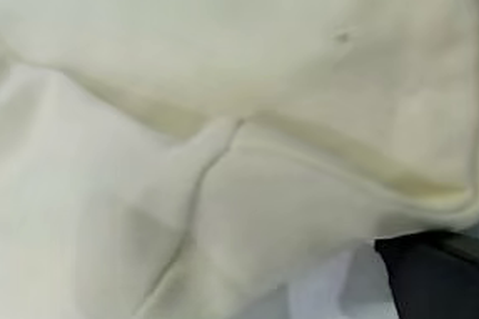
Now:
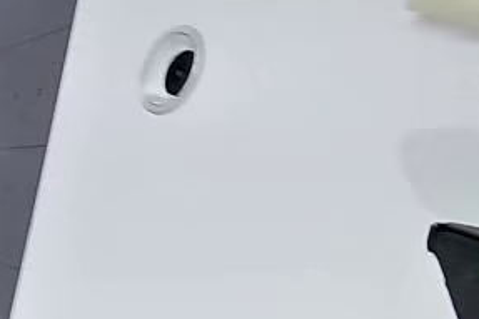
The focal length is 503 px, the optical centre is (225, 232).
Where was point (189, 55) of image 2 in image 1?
out of view
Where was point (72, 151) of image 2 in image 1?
out of view
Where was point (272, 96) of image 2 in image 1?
out of view
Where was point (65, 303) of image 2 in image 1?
out of view
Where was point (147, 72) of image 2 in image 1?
out of view
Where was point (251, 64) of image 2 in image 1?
out of view
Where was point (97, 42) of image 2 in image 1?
out of view
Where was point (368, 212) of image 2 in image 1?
out of view
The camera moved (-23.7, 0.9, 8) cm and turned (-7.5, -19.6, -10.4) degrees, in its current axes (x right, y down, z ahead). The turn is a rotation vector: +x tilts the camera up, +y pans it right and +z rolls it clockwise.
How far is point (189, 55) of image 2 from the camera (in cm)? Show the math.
Same point in image 1: out of view, so can't triangulate
Depth by eye ≈ 34.5 cm
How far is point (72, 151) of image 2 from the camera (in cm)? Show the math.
Same point in image 1: out of view, so can't triangulate
Depth by eye ≈ 43.7 cm
